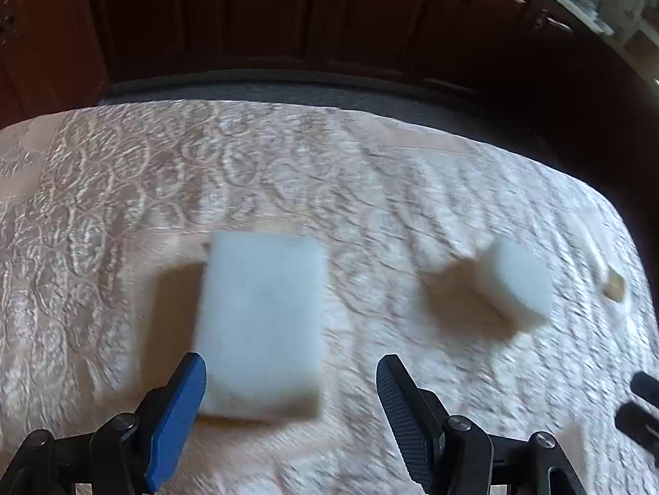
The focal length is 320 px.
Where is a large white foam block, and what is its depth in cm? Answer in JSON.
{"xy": [259, 327], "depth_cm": 13.7}
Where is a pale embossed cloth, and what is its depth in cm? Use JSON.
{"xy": [58, 294], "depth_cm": 16.0}
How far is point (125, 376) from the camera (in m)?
0.147
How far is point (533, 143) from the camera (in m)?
1.204
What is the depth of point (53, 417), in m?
0.130
